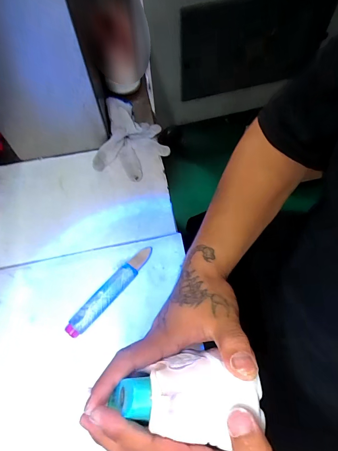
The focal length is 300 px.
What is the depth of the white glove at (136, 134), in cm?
55.3
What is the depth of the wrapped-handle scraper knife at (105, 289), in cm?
44.1
